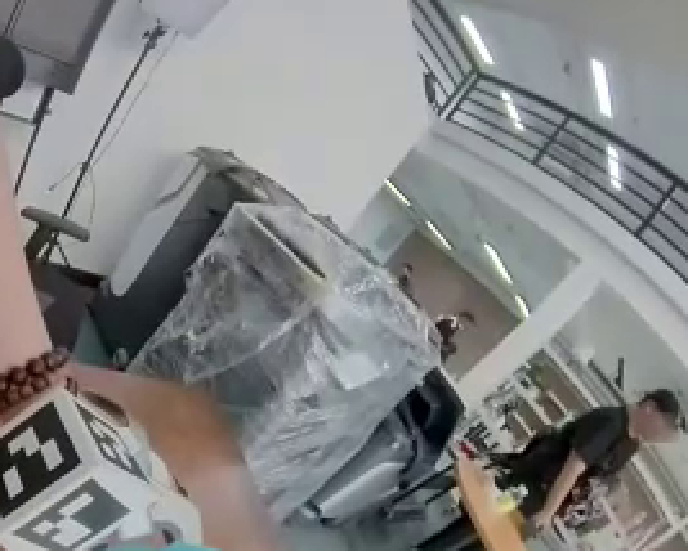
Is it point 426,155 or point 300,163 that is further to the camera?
point 426,155

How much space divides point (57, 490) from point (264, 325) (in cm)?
69.5

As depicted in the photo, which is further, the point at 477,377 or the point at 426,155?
the point at 426,155

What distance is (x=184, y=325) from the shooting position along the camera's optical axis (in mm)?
950

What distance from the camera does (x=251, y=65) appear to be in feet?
6.099

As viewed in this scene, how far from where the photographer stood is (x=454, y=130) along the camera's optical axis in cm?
458.0

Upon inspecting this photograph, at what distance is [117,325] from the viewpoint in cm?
156.7

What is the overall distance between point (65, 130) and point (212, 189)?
0.708m

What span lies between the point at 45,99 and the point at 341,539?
7.769 feet

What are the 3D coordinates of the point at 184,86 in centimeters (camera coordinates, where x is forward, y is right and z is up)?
(169.7, -61.8, 87.8)

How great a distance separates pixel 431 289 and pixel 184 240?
4.879 meters

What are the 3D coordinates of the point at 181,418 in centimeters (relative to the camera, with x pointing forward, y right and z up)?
(56.0, -24.9, -22.1)

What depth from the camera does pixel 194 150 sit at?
65.96 inches

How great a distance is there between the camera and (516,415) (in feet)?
12.066

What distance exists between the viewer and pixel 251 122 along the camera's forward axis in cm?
199.8

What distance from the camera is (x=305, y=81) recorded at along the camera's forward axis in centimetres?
209.0

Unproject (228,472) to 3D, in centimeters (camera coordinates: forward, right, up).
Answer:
(53.4, -16.2, -29.7)

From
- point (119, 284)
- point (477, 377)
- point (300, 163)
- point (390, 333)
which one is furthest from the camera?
point (477, 377)

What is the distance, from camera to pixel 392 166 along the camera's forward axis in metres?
2.871

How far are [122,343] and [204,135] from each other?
1.065 meters

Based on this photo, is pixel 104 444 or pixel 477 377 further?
pixel 477 377

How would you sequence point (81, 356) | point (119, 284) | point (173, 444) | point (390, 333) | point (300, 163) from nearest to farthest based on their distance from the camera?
point (173, 444) < point (390, 333) < point (81, 356) < point (119, 284) < point (300, 163)

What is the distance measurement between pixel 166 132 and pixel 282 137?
625mm
